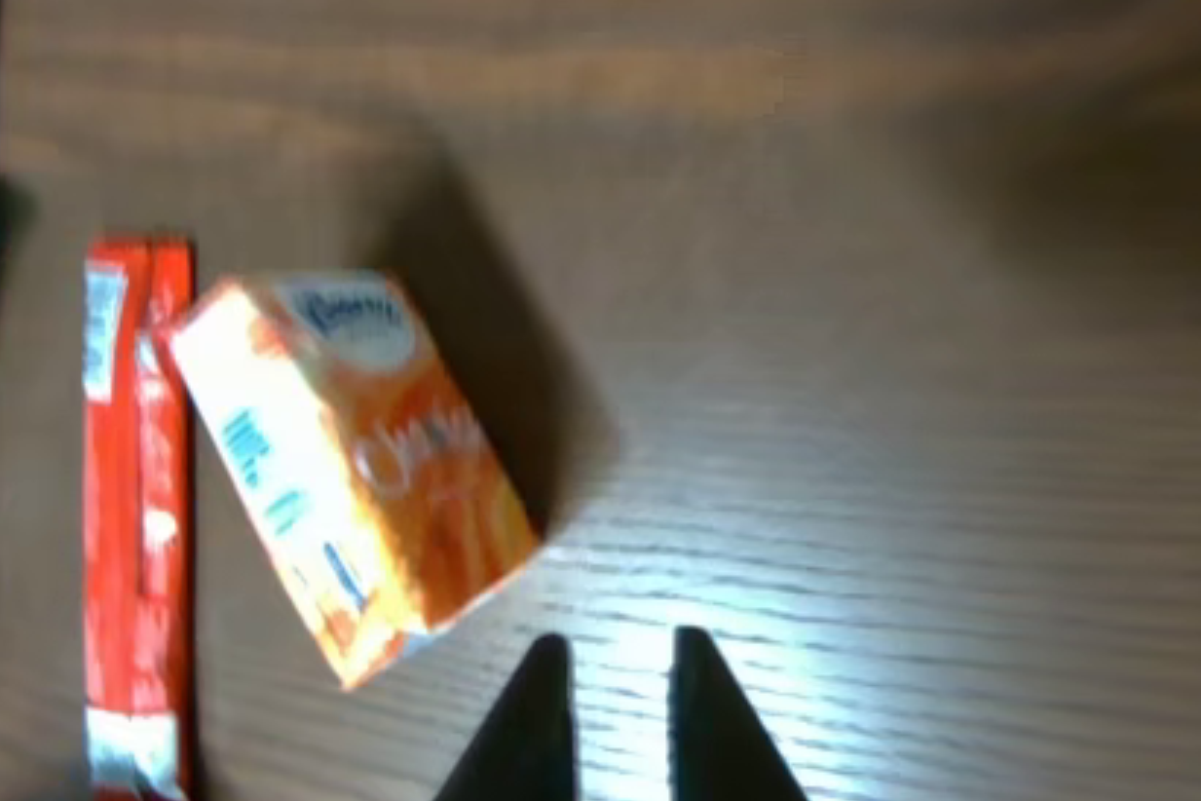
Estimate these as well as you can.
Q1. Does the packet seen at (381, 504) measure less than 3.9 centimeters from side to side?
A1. no

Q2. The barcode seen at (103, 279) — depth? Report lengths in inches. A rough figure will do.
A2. approximately 10 inches

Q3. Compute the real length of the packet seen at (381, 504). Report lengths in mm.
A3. approximately 72 millimeters

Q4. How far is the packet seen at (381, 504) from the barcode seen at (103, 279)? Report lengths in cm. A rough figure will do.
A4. approximately 13 centimeters

